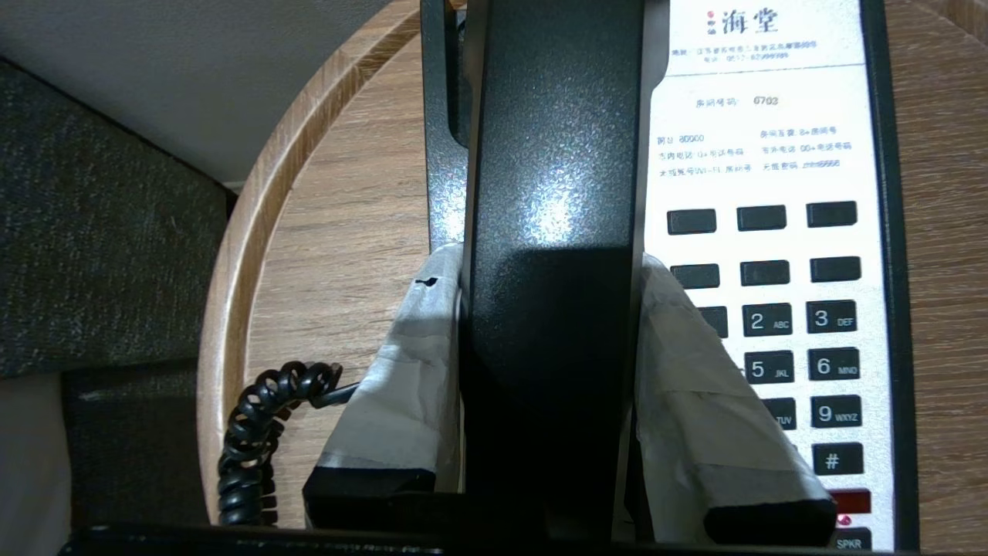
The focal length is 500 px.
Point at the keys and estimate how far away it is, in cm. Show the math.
Pixel: (834, 317)
Edges: (808, 317), (855, 315)
Size in the image = √((855 − 808)² + (317 − 315)²) = 47 px
Real size ≈ 1.5 cm
Distance from the camera = focal length × real size / size in the image = 500 × 1.5 / 47 = 16.0 cm
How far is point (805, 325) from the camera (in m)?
0.155
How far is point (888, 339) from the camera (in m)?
0.154
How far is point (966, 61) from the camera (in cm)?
20.6
